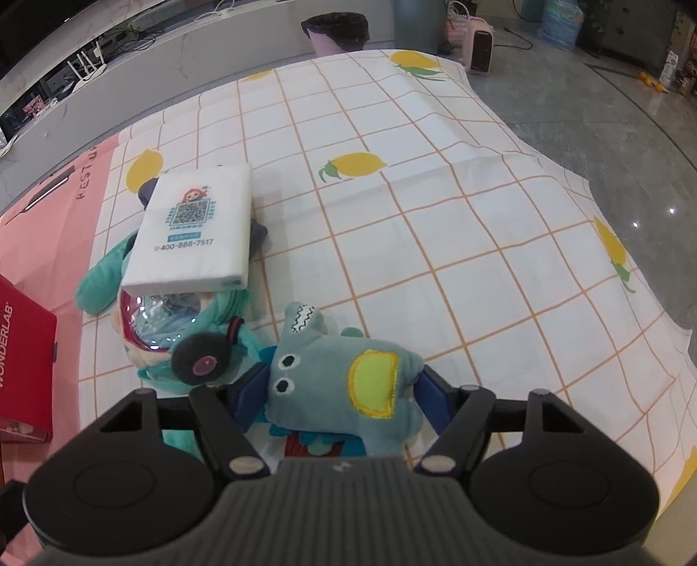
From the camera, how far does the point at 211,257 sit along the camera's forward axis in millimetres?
154

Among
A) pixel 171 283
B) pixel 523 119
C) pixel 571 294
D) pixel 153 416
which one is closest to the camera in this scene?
pixel 153 416

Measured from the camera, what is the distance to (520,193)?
203 mm

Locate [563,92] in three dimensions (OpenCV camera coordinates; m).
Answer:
(0.941, -0.860, 0.964)

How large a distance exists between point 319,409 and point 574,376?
5.68 inches

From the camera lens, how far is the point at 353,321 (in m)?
0.179

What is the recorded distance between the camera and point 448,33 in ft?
3.487

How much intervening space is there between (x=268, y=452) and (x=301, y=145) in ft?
0.745

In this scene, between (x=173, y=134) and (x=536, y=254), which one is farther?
(x=173, y=134)

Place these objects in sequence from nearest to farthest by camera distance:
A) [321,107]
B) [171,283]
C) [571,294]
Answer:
[171,283] < [571,294] < [321,107]

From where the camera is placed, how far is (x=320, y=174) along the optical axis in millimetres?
231

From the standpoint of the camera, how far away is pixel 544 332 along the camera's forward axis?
0.534 feet

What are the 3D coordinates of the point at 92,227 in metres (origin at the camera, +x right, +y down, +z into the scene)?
(-0.243, -0.064, 0.244)

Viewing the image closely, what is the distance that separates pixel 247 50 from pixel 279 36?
15.1 centimetres

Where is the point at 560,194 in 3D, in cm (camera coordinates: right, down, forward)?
(16.5, -7.5, 20.1)

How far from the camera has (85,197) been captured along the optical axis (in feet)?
0.877

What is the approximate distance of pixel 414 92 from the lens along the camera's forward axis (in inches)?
10.51

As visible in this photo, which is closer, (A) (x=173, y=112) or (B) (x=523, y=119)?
(A) (x=173, y=112)

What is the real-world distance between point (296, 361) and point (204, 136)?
0.263 m

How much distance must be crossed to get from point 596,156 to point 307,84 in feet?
3.357

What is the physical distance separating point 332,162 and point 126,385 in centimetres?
21.6

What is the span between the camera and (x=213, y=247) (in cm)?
15.7

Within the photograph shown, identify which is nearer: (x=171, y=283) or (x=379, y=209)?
(x=171, y=283)
